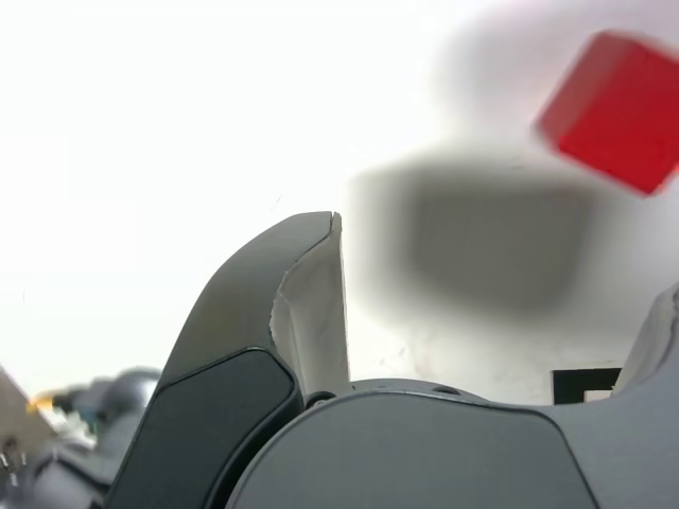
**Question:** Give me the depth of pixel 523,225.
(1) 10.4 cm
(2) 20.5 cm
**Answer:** (2)

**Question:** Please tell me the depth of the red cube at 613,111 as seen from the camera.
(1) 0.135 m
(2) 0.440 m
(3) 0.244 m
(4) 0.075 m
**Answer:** (1)

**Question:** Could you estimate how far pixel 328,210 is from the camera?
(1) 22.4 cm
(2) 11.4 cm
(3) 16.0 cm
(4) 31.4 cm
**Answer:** (1)

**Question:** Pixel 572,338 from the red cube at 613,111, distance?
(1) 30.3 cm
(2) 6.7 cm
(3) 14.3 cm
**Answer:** (3)

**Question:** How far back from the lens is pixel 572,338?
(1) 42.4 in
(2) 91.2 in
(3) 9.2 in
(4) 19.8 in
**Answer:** (3)

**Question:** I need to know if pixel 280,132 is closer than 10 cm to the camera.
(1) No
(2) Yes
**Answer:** (1)

